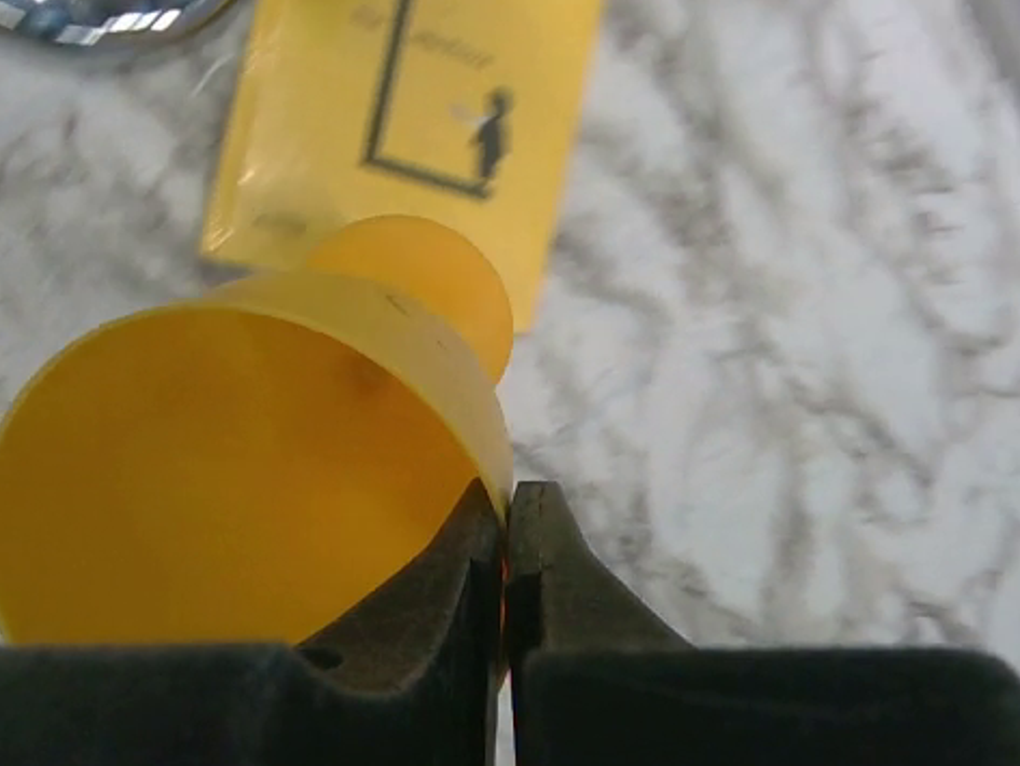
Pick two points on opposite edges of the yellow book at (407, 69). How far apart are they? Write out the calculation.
Real span ≈ 14.7 cm
Opposite edges: (252, 33), (575, 108)
Span in the image = √((575 − 252)² + (108 − 33)²) = 332 px
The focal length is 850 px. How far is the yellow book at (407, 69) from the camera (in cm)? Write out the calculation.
Distance from the camera = focal length × real span / span in the image = 850 × 14.7 / 332 = 37.6 cm
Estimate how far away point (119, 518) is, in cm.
15.3
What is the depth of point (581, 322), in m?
0.426
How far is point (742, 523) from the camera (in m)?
0.469
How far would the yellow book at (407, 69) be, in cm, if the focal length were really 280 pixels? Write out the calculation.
Distance from the camera = focal length × real span / span in the image = 280 × 14.7 / 332 = 12.4 cm
